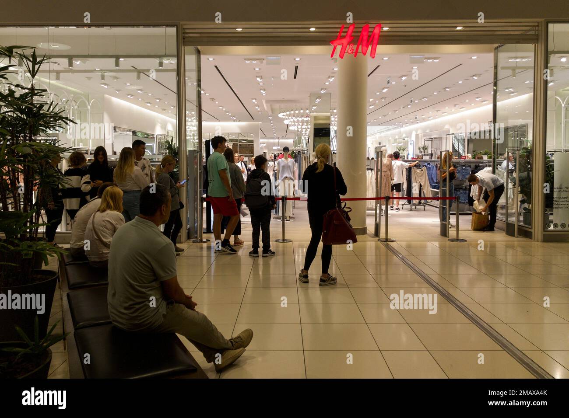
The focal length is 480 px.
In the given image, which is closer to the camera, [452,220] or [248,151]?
[452,220]

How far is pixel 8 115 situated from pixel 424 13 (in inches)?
252

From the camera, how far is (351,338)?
3566 millimetres

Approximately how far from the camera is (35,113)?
3.44 m

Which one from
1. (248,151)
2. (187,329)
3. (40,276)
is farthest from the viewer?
(248,151)

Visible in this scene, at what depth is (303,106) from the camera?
19.3 meters

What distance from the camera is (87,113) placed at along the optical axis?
787 centimetres

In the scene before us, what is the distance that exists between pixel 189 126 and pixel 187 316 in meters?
6.07

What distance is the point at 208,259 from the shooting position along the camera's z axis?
21.7ft

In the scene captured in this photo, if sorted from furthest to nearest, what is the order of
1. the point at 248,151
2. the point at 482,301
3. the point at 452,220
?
the point at 248,151, the point at 452,220, the point at 482,301

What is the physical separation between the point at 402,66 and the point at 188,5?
5.85 m

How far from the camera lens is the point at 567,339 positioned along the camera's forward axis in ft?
11.6

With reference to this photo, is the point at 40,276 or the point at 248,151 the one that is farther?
the point at 248,151

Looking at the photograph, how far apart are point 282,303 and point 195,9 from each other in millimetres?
5257

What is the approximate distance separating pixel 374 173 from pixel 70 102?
8.35 meters

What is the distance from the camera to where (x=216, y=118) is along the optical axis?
81.1ft

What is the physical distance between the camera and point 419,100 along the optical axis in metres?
17.5

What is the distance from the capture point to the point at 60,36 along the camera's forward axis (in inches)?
300

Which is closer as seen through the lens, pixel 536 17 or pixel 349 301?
pixel 349 301

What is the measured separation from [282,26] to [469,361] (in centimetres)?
638

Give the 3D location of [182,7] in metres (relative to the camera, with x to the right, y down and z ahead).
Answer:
(-1.62, -3.20, 7.52)

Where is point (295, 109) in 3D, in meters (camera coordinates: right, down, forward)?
(0.45, -4.21, 20.08)

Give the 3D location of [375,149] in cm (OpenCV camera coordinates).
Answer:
(215, -141, 1120)
